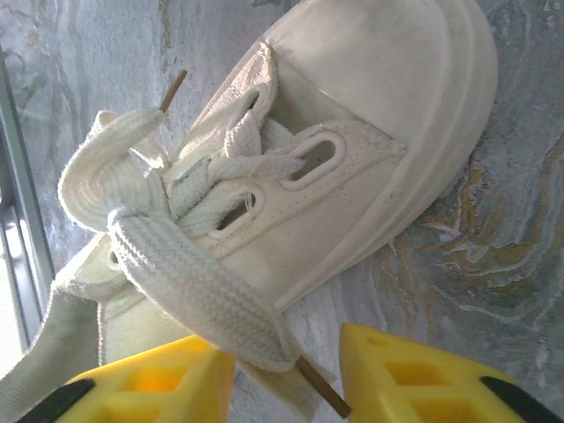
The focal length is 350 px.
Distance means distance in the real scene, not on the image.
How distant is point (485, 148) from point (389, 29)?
63 millimetres

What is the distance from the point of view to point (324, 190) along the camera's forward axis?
0.109 metres

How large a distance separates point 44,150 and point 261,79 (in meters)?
0.264

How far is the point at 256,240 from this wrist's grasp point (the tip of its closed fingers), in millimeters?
35

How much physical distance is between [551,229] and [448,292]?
0.042 m

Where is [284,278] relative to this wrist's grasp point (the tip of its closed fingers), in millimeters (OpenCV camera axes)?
(-1, -12, 25)

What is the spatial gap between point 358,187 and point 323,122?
0.94 inches

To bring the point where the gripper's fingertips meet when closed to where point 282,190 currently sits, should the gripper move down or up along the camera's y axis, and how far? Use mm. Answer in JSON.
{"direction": "up", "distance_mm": 42}

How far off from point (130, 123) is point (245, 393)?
14.8cm

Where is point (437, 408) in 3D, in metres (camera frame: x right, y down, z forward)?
(0.027, 0.034, 0.059)

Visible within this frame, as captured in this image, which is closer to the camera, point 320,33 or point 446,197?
point 320,33

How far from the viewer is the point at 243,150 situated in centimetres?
11.9

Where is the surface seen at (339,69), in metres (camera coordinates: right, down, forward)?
(0.018, -0.045, 0.107)

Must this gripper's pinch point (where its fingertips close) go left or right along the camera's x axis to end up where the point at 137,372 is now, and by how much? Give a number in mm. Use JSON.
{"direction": "left", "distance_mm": 31}

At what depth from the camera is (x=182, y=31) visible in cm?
21.7

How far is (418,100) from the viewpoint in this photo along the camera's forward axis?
0.100 meters

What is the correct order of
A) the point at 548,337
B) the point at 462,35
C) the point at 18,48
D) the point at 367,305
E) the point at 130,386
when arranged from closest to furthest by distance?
the point at 130,386
the point at 462,35
the point at 548,337
the point at 367,305
the point at 18,48

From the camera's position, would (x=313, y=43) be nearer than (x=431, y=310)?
Yes

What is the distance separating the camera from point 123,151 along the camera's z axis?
0.388 feet

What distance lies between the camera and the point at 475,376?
0.063 metres

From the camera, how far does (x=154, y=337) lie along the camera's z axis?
11.7 centimetres

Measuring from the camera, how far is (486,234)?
13.0 cm

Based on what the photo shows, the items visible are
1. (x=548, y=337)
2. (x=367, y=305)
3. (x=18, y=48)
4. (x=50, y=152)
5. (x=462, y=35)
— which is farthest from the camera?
(x=18, y=48)

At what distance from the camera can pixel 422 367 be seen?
2.82 inches

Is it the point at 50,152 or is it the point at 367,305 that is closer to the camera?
the point at 367,305

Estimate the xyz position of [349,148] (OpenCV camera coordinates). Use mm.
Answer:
(20, -19, 106)

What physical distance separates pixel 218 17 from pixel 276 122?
119 millimetres
